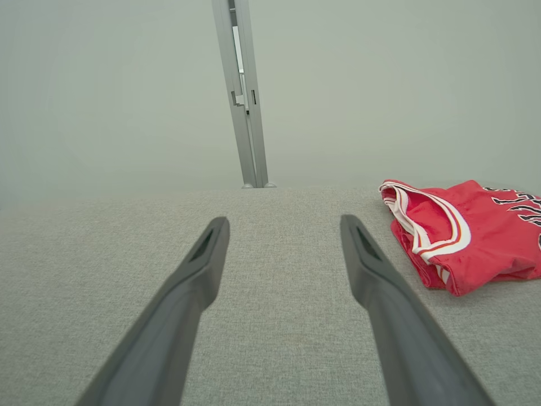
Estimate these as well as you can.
what's the real distance pixel x=296, y=184 to the jersey at pixel x=488, y=237 Answer: approx. 56.6 centimeters
Tell me how far into the scene the jersey at pixel x=488, y=237 sits, measured from the camera. Answer: approx. 27.9 centimeters
Pixel x=72, y=334 — depth? Answer: approx. 26.5 centimeters
